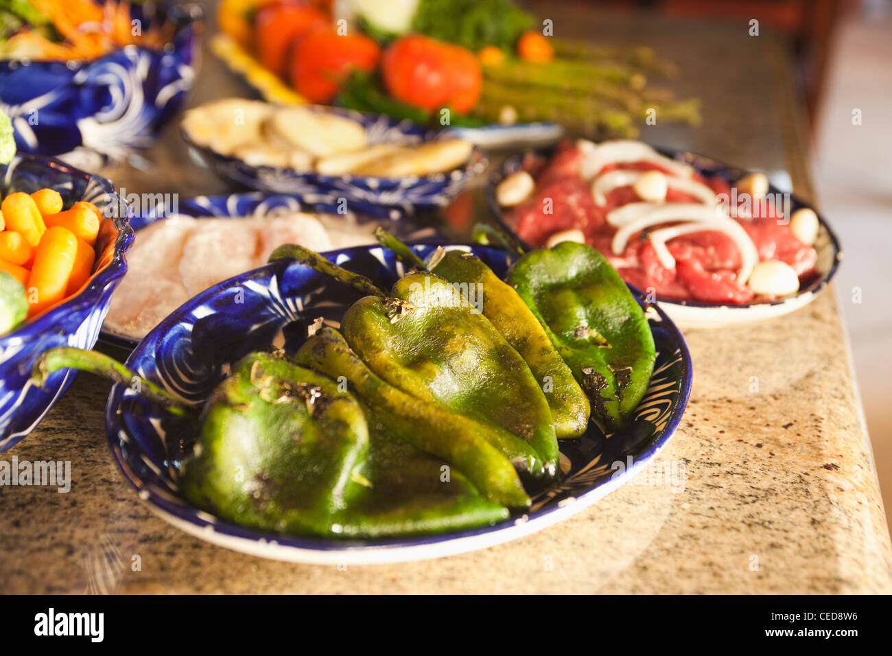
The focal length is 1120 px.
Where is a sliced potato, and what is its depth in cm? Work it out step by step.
Position in the image: (420, 160)
Opposite edges: (354, 172), (472, 149)
Apparent size = sqrt((472 - 354)^2 + (172 - 149)^2) = 120 px
True size: about 8.0 cm
Distance from the camera = focal length * true size / apparent size = 1120 * 8.0 / 120 = 74.7 cm
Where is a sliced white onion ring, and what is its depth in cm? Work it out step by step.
Position in the image: (691, 215)
Opposite edges: (607, 217), (754, 243)
Apparent size = sqrt((754 - 607)^2 + (243 - 217)^2) = 149 px
True size: about 8.6 cm
Distance from the camera = focal length * true size / apparent size = 1120 * 8.6 / 149 = 64.6 cm
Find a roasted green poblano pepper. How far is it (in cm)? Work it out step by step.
Position in the image: (302, 455)
Opposite edges: (38, 362), (498, 519)
Apparent size = sqrt((498 - 38)^2 + (519 - 362)^2) = 486 px
True size: about 19.5 cm
Distance from the camera = focal length * true size / apparent size = 1120 * 19.5 / 486 = 44.9 cm
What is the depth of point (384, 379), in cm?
48.6
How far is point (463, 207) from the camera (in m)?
0.785
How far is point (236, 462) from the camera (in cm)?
44.6
